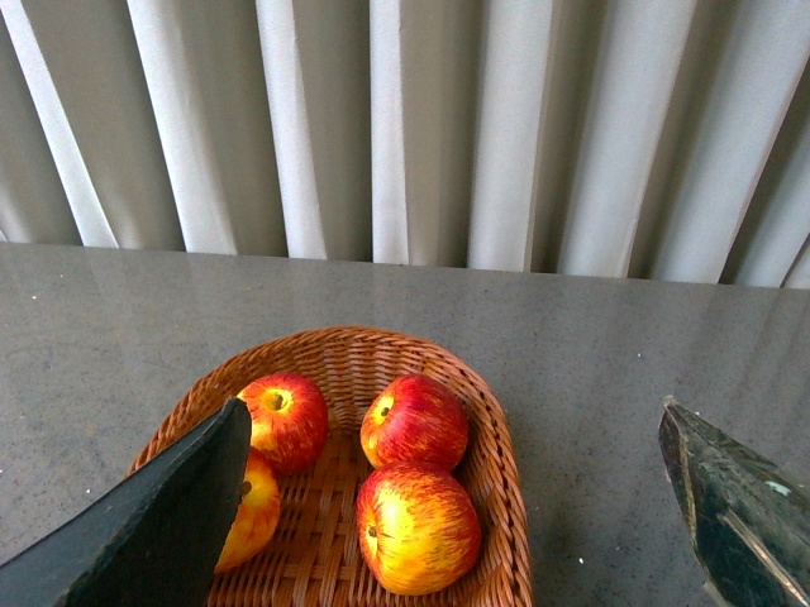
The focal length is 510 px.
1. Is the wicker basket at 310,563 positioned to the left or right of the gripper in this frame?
Left.
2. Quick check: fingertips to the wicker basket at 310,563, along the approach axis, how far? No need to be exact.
11 cm in the pointing direction.
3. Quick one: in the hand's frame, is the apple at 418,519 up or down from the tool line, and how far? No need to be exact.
It's 16 cm down.
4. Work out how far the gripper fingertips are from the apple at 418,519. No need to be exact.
It's 19 cm.
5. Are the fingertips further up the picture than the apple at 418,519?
Yes.
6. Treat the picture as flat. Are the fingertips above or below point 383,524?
The fingertips appear above point 383,524 in the picture.
